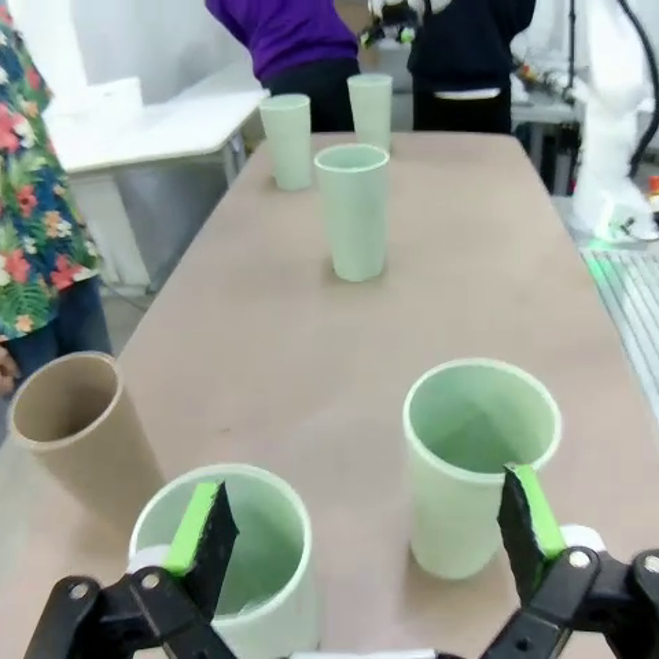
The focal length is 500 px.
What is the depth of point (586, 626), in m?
0.08
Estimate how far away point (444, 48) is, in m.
1.29
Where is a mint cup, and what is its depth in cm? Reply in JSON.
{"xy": [357, 172], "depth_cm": 53.2}
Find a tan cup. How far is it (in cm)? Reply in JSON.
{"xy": [73, 418], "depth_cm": 34.8}
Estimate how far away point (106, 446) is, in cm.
29.3
